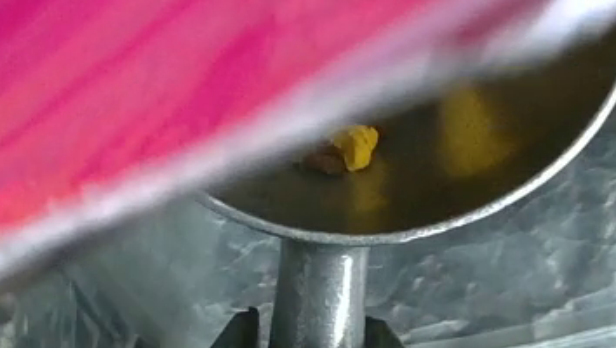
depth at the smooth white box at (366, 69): Can't see any smooth white box
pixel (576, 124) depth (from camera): 0.121 m
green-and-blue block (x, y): Not visible
